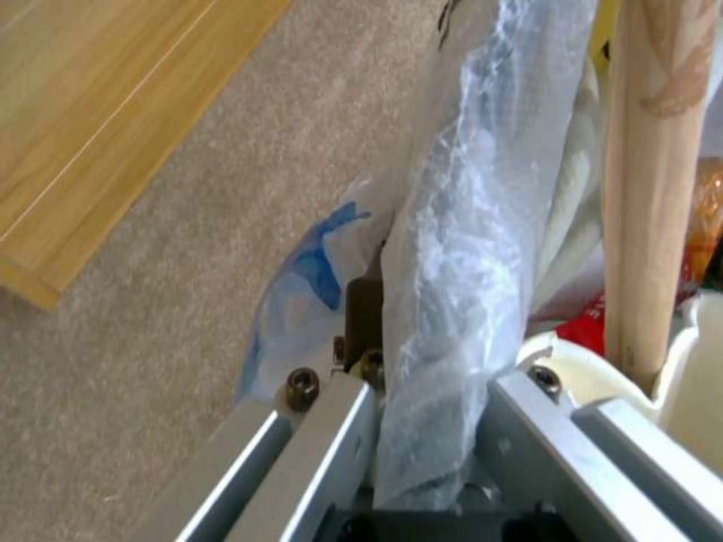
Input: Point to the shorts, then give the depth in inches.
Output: I can't see the shorts here.
Input: Measure how far the wooden stick seen at (648, 187) and point (80, 446) are from each other.
Output: 17.1 inches
